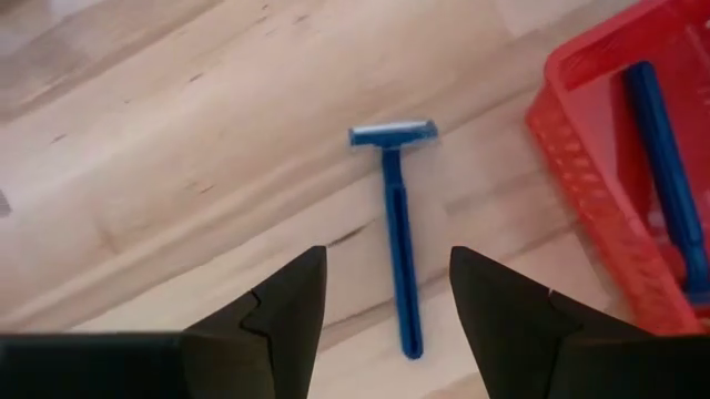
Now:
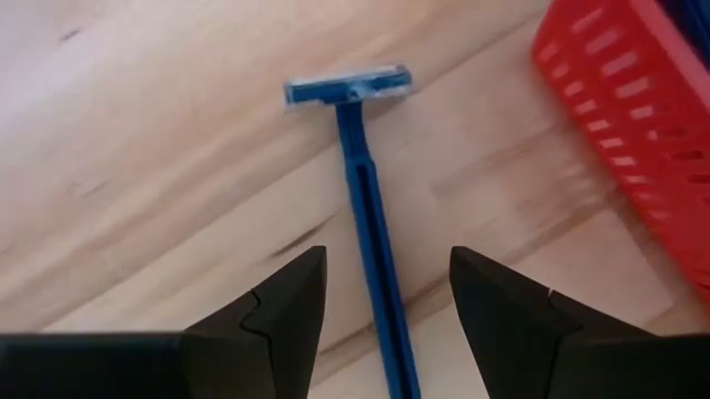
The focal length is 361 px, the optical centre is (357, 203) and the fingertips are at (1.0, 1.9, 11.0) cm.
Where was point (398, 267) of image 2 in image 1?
[416, 260]
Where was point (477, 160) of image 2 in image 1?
[480, 187]
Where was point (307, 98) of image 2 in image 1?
[364, 142]
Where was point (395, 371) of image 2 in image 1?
[407, 334]
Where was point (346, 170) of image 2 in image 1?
[385, 191]
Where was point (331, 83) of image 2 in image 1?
[380, 133]
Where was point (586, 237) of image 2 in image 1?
[555, 250]
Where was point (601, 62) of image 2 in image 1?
[564, 141]
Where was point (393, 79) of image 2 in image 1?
[424, 133]
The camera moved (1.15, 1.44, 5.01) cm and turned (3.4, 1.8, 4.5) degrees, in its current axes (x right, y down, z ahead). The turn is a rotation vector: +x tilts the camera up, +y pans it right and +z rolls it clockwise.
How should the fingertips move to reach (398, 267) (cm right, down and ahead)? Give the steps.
In image 1: (416, 260)
Lens distortion: small
Corrected for the turn = (416, 260) rotated by (-3.4, -1.8, -4.5) degrees = (410, 277)
Shift in x = 410 - 398 = 12 px
Pixels from centre = 410 - 357 = 53 px
Depth = (focal length * move right - pixels from centre * move ahead) / shift = (361 * 1.15 - 53 * 5.01) / 12 = (415.15 - 265.53) / 12 = 149.62 / 12 = 12.5 cm
Right of the camera = (x - centre x) * depth / focal length = (398 - 357) * 12.5 / 361 = 1.4 cm
Down from the camera = (y - centre y) * depth / focal length = (267 - 203) * 12.5 / 361 = 2.2 cm
Offset = (right, down, depth) - fingertips = (1.4, 2.2, 12.5) - (1.0, 1.9, 11.0) = (0.4, 0.3, 1.5) cm
If I closed now, would that point be between the fingertips? maybe
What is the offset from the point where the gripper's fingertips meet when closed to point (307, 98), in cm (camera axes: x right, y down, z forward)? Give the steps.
In image 1: (364, 142)
Lens distortion: small
Corrected for the turn = (364, 142) rotated by (-3.4, -1.8, -4.5) degrees = (349, 164)
Shift in y = 164 - 98 = 66 px
Pixels from centre = 164 - 203 = -39 px
Depth = (focal length * move down - pixels from centre * move ahead) / shift = (361 * 1.44 - (-39) * 5.01) / 66 = (519.84 - (-195.39)) / 66 = 715.23 / 66 = 10.8 cm
Right of the camera = (x - centre x) * depth / focal length = (307 - 357) * 10.8 / 361 = -1.5 cm
Down from the camera = (y - centre y) * depth / focal length = (98 - 203) * 10.8 / 361 = -3.1 cm
Offset = (right, down, depth) - fingertips = (-1.5, -3.1, 10.8) - (1.0, 1.9, 11.0) = (-2.5, -5.0, -0.2) cm
If I closed now, would that point be between the fingertips? no
